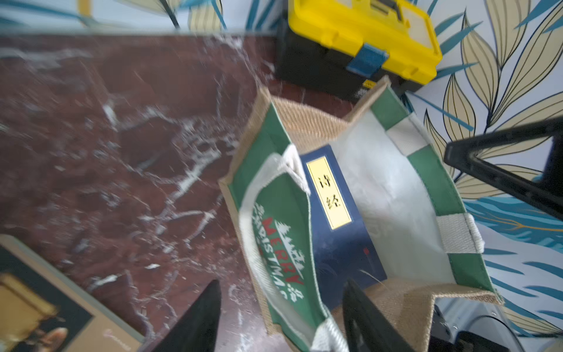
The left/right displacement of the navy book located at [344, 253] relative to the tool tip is three inches right.
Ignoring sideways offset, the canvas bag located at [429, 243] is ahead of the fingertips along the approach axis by five inches.
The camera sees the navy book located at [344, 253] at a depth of ten inches.
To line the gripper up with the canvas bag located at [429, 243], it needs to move seven inches right.
